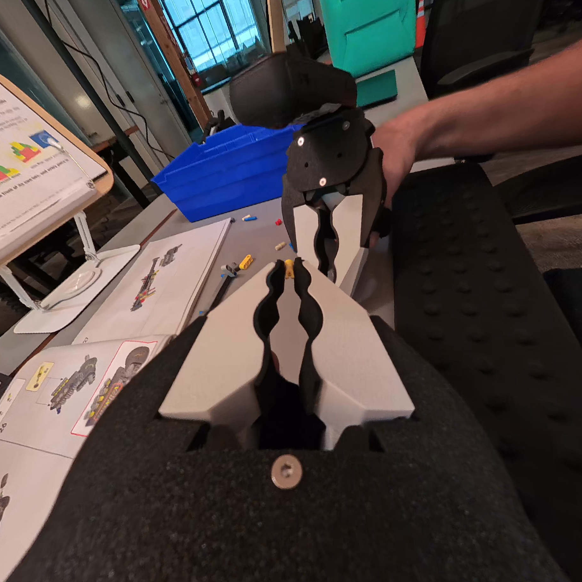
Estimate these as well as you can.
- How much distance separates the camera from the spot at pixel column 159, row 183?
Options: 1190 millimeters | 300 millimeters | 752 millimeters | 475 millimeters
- 475 millimeters
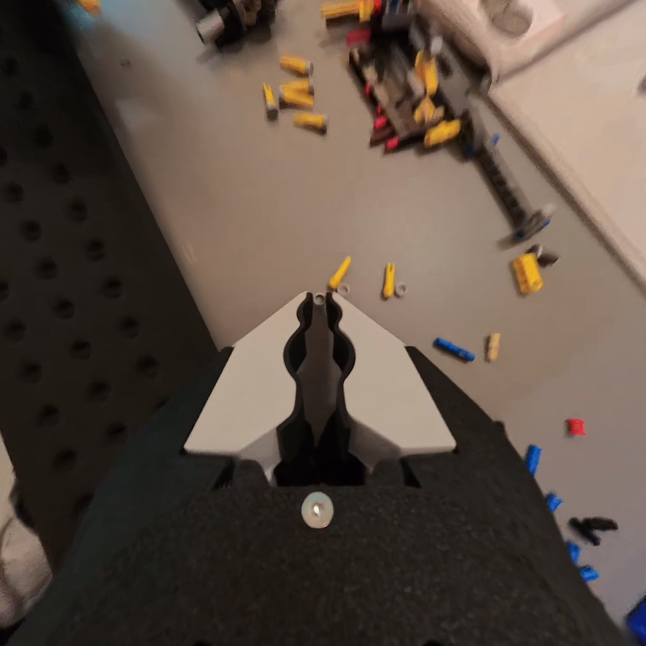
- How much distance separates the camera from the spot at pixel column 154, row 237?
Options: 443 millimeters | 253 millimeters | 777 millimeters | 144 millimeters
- 144 millimeters
